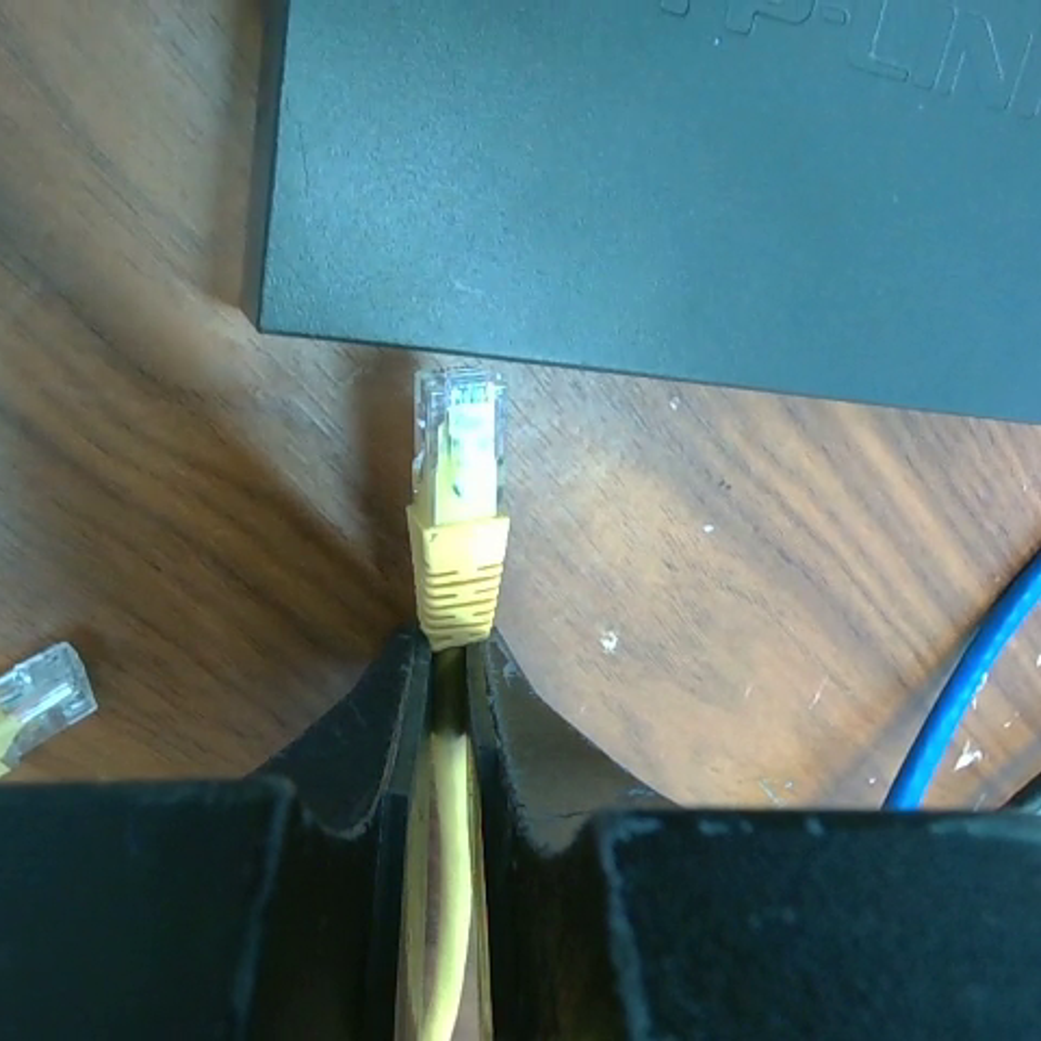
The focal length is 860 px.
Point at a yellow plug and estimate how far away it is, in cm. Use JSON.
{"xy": [460, 525], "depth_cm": 12.1}
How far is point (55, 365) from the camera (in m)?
0.118
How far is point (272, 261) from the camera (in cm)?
9.8
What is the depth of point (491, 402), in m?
0.118
